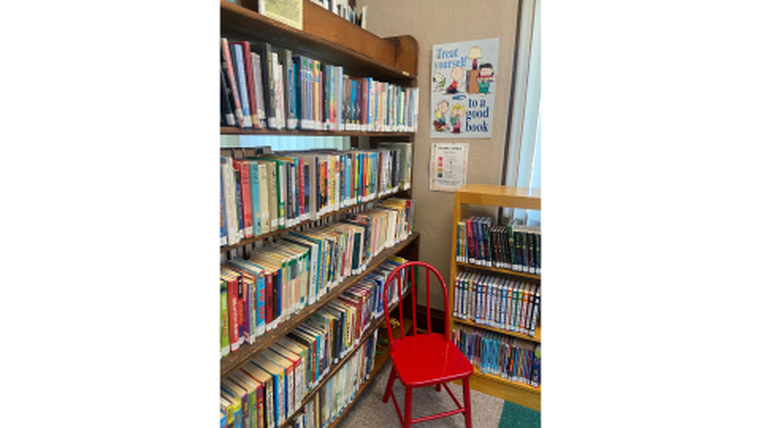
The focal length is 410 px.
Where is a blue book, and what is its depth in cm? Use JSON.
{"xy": [241, 86], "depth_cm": 108.2}
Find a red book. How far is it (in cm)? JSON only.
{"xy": [249, 81], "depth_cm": 109.9}
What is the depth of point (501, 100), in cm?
206.7
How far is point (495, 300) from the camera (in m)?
1.966
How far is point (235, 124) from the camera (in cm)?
106.8
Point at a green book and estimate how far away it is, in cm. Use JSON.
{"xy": [224, 321], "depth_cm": 108.4}
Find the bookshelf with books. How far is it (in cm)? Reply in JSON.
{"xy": [497, 284], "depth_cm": 198.2}
